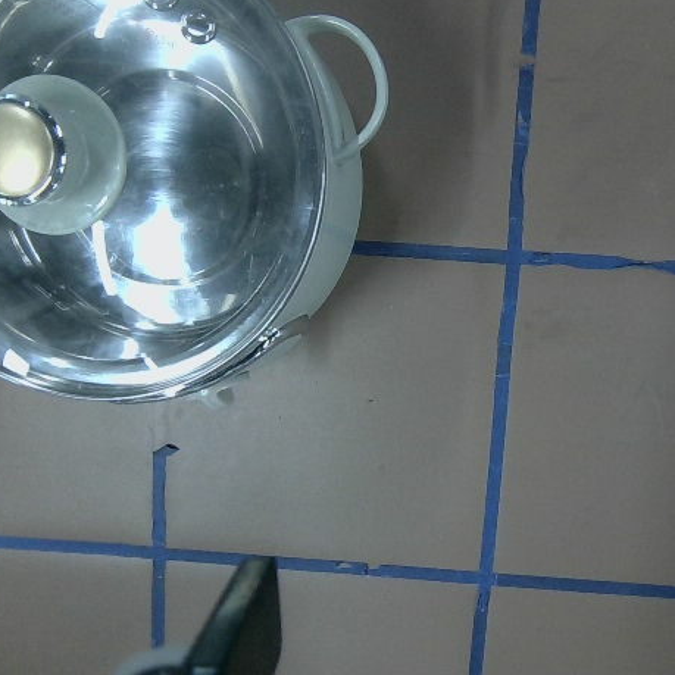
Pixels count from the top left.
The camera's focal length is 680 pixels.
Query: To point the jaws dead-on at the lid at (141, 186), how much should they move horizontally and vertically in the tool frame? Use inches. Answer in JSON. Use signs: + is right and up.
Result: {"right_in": -7.0, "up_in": 4.3}
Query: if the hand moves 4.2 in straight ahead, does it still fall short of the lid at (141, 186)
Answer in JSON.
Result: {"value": true}
